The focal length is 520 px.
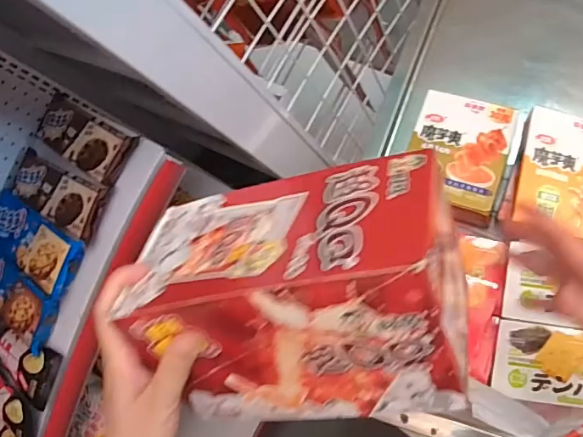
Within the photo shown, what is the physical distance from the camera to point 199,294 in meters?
0.294

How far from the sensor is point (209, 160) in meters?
1.565

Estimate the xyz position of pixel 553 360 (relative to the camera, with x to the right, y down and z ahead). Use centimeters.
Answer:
(29.7, 15.7, 52.4)

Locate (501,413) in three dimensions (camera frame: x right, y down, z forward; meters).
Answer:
(0.214, 0.200, 0.480)

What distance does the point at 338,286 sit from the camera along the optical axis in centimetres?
25.2

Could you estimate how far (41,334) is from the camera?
0.626 metres

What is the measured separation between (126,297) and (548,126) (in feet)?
1.592

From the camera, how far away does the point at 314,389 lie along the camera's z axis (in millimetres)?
321

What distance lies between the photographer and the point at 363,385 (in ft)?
0.983

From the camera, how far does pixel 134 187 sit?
0.638m

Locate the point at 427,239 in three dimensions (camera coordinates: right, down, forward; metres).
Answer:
(0.066, 0.010, 0.249)

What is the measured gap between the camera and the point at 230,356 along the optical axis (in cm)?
31.9

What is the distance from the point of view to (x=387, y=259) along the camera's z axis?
0.799 ft
